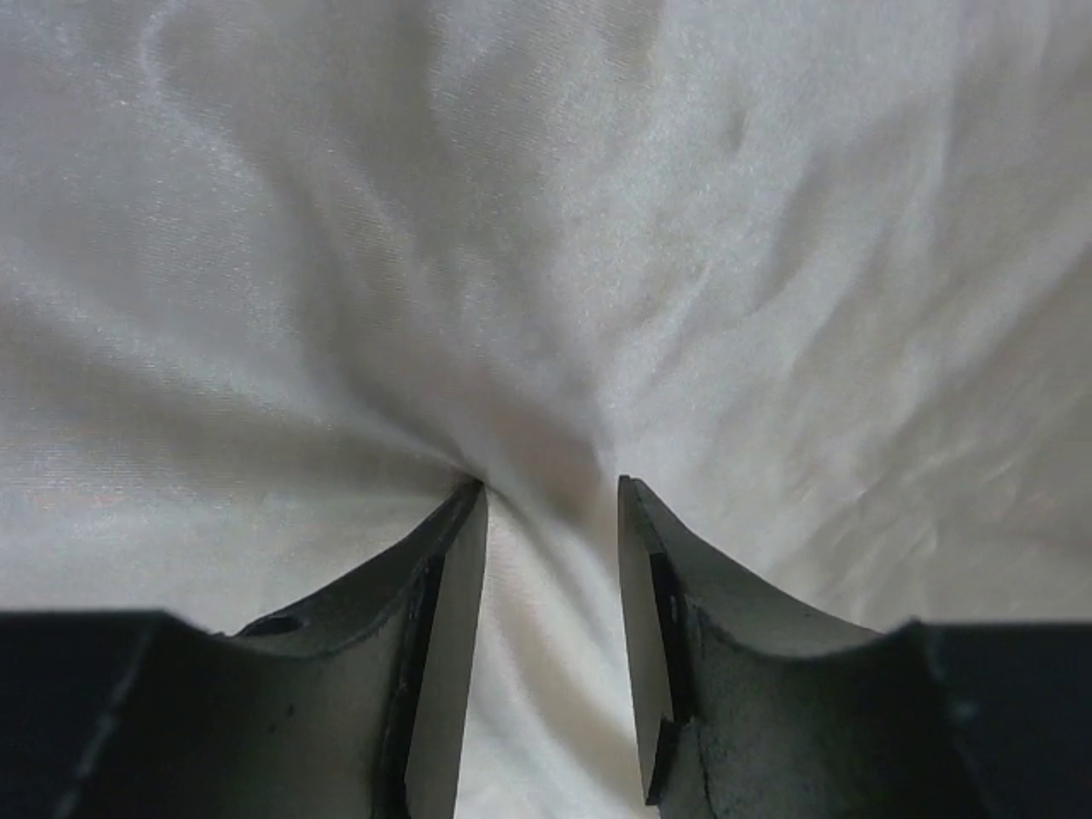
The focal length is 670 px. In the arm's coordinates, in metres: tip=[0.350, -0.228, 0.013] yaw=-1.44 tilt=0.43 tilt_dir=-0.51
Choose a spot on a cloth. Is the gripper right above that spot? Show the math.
Cloth: pixel (343, 256)
Spot straight below the gripper: (542, 484)
Gap right in the picture ≈ -0.035 m
Gap up in the picture ≈ 0.057 m
Picture right, in the arm's axes = (cos(yaw), sin(yaw)) = (cos(-1.44), sin(-1.44)) = (0.130, -0.991)
Picture up, in the arm's axes = (-sin(yaw), cos(yaw)) = (0.991, 0.130)
Move = gap right · picture right + gap up · picture up = -0.035 · (0.130, -0.991) + 0.057 · (0.991, 0.130) = (0.052, 0.042) m
Goal = tip + move = (0.350, -0.228) + (0.052, 0.042) = (0.402, -0.186) m
Distance to move = √(0.052² + 0.042²) = 0.067 m
Lined up (within 0.02 m)? 0.067 ≥ 0.02, so no
